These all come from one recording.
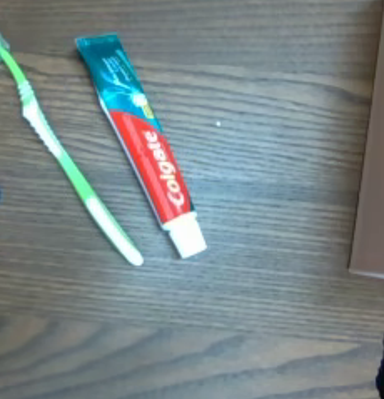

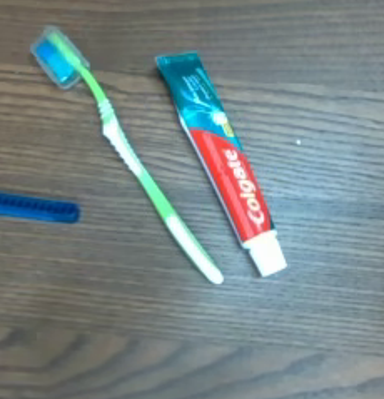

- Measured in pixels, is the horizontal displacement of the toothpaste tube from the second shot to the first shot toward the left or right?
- left
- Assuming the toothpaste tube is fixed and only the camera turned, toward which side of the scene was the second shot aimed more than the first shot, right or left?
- left
